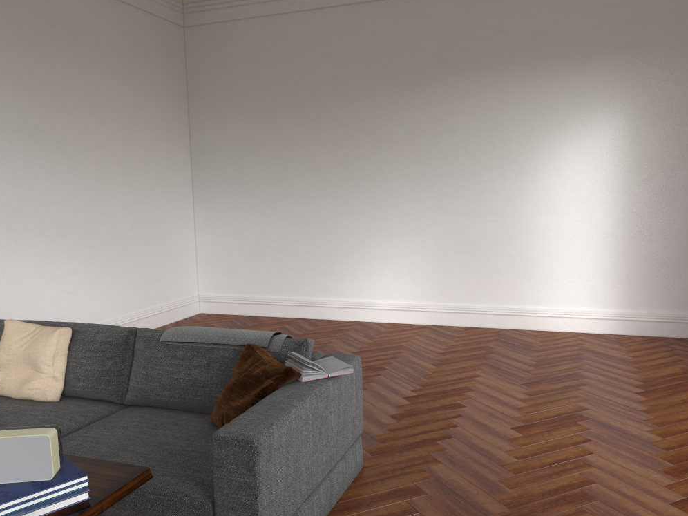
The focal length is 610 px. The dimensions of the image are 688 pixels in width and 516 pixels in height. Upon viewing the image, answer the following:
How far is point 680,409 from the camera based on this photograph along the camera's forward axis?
420 centimetres

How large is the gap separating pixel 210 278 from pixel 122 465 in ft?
20.8

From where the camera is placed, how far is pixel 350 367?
3.22 m

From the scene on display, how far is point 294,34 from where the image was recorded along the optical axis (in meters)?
7.26

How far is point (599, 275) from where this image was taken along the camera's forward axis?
6.39m

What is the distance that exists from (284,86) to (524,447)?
5.22 meters

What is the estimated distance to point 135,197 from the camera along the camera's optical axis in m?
6.93

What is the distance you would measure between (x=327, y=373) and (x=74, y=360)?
164 cm

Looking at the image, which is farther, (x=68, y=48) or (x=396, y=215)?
(x=396, y=215)

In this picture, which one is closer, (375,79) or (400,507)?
(400,507)

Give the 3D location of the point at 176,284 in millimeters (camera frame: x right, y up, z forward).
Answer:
(-2098, -329, 7664)

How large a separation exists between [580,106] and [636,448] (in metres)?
3.86

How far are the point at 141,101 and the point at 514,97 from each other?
13.6 ft

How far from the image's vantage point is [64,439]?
2.96 m

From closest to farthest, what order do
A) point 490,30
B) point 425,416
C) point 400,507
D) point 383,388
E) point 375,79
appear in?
point 400,507
point 425,416
point 383,388
point 490,30
point 375,79

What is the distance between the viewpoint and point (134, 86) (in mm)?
6894

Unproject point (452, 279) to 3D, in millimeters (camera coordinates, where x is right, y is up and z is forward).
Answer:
(1231, -243, 6926)

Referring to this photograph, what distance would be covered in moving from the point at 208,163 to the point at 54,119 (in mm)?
2257

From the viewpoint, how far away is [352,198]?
7236 millimetres

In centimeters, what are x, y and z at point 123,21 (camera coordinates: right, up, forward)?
(-240, 258, 672)

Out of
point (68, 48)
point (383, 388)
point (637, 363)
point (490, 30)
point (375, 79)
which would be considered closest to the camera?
point (383, 388)

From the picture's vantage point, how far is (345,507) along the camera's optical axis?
9.80 feet

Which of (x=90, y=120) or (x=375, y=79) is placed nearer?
(x=90, y=120)
